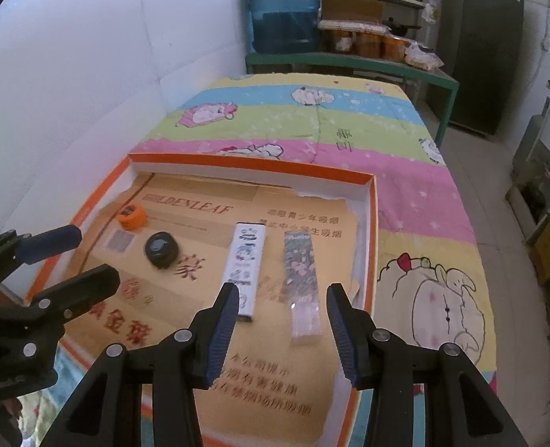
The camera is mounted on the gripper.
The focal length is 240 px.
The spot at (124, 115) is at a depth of 33.1 cm.
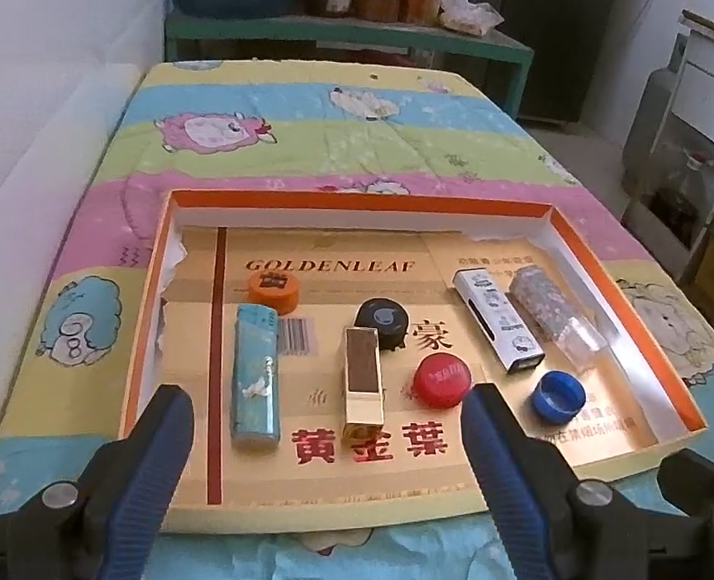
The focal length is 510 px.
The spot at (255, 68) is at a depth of 66.3 cm.
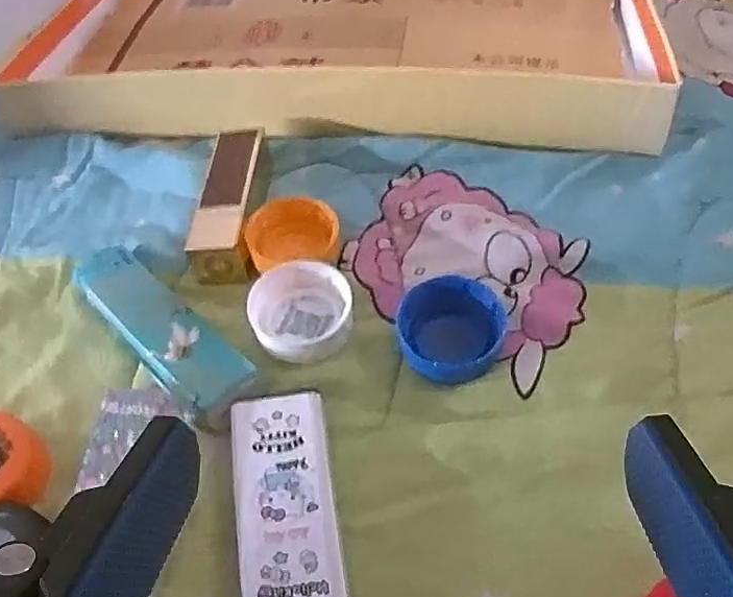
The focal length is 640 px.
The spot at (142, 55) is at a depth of 30.2 cm.
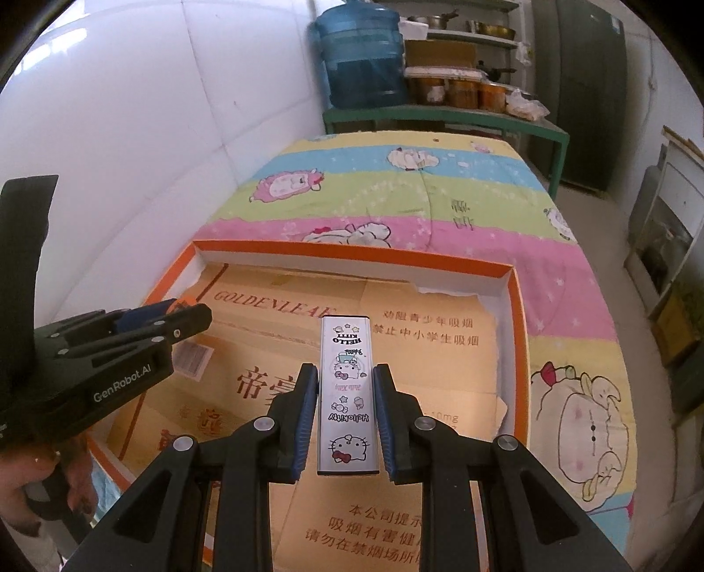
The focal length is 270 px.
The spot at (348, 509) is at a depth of 11.5 cm.
